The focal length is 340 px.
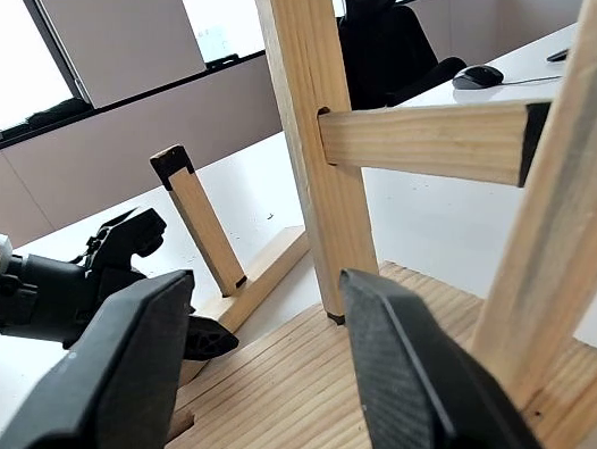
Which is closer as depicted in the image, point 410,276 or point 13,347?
point 410,276

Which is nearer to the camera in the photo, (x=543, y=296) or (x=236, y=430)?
(x=543, y=296)

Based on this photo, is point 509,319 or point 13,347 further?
point 13,347

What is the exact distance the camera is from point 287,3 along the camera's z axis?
18.0 centimetres

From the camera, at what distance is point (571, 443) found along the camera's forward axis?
0.452ft

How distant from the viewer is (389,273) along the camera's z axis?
0.242 meters

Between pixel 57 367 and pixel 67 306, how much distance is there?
0.149 metres

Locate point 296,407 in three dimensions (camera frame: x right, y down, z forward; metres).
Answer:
(-0.001, 0.092, 0.165)

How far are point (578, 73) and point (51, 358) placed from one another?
1.295 ft

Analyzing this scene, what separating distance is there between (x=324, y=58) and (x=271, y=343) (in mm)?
165

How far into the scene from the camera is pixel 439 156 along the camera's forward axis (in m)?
0.137

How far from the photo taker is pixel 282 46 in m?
0.182

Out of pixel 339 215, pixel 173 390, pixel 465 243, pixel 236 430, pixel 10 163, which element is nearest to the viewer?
pixel 173 390

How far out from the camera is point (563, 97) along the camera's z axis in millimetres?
87

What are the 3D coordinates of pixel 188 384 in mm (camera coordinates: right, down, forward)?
(-67, 98, 199)

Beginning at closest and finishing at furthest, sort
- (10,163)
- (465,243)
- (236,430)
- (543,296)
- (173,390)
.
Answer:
(173,390) → (543,296) → (236,430) → (465,243) → (10,163)

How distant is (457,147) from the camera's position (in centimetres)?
13.0

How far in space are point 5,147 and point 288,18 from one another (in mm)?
1349

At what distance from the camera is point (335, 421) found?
6.06 inches

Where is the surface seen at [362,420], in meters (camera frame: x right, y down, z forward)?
(0.029, 0.089, 0.152)

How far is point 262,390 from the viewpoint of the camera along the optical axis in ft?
0.589

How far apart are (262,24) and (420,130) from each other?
0.346 feet

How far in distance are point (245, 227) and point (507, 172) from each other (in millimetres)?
355
